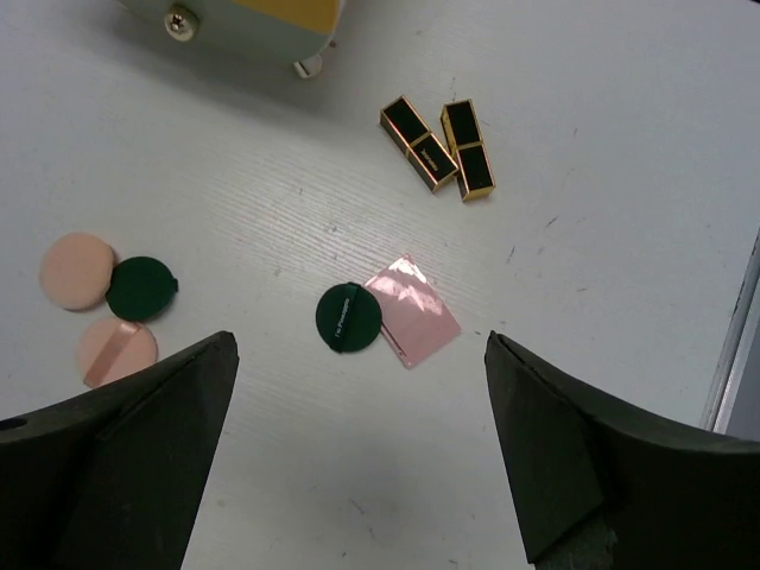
### Would a 23 centimeters advance of the TCP along its approach vector fall short of the green disc at (144, 285)? (yes/no)
no

### Does the end effector have to travel left to line up with the plain pink disc at (77, 264)? (yes/no)
yes

### I need to line up with the green disc at (144, 285). How far sideways? (in cm) Reply in plain English.
17.6 centimeters to the left, approximately.

### how far forward must the claw go to be level with the plain pink disc at (77, 264)
(in cm) Reply in plain English.
15.7 centimeters in the pointing direction.

